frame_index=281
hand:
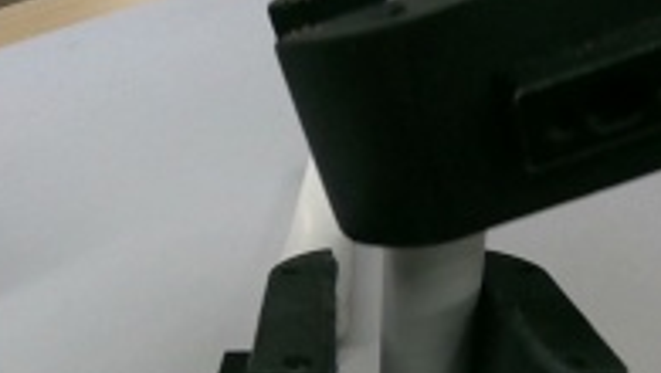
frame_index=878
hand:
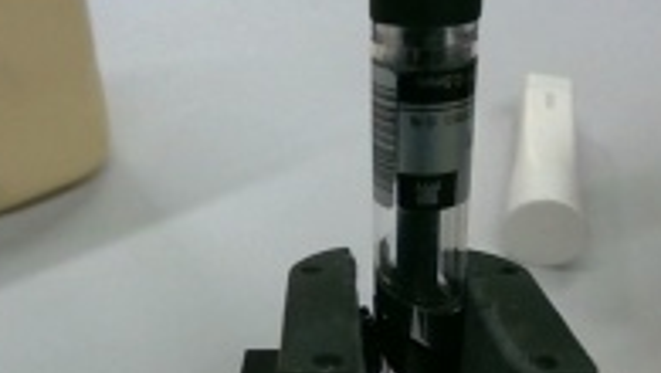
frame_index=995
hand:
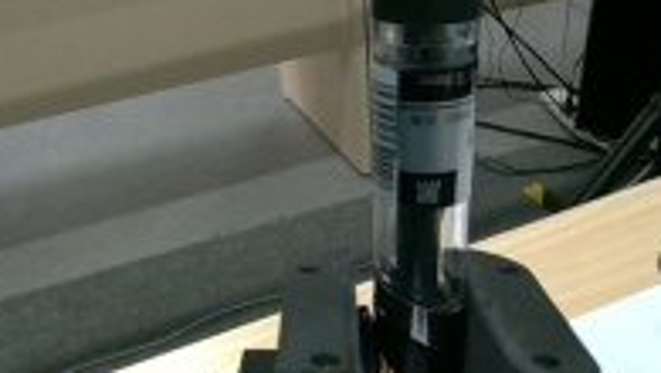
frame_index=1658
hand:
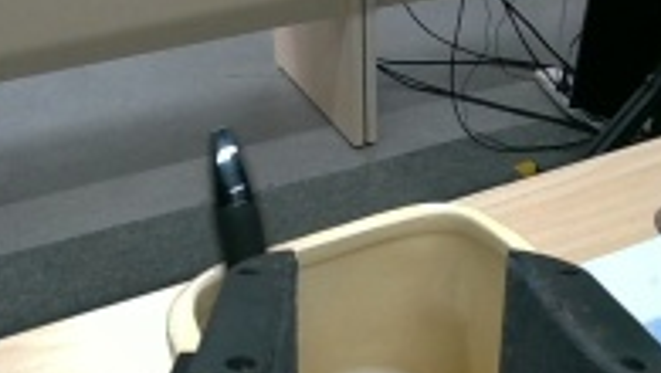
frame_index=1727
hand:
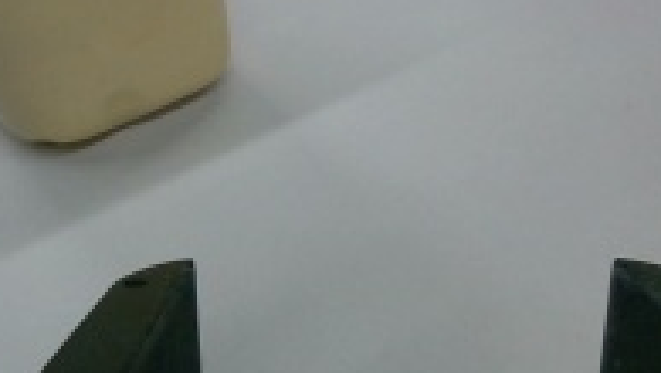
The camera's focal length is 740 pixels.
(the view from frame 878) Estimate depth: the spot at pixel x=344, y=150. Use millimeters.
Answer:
286 mm
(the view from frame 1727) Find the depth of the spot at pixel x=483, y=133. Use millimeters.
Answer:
256 mm
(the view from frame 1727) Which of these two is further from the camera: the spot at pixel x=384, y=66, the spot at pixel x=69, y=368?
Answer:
The spot at pixel x=384, y=66
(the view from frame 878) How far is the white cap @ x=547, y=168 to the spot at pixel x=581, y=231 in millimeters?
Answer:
26 mm
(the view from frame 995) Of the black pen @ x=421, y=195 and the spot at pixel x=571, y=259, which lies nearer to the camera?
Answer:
The black pen @ x=421, y=195
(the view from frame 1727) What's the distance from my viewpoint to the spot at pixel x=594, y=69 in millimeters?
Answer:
283 mm
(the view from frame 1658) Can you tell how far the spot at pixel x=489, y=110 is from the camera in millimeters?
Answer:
1927 mm
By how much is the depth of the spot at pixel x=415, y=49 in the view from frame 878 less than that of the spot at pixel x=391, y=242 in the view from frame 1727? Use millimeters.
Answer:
137 mm
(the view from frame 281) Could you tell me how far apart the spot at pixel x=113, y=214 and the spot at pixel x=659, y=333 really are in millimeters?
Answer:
201 mm
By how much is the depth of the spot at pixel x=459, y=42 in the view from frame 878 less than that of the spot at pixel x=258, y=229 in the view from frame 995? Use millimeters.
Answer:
1604 mm
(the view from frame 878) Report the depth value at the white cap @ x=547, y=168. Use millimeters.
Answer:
243 mm
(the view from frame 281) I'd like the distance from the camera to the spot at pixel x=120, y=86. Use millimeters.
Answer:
363 mm
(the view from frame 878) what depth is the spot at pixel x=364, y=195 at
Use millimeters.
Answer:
266 mm
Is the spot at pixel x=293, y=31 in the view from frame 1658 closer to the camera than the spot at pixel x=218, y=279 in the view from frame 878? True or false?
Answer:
False
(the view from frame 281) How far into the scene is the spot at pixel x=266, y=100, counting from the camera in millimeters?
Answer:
353 mm
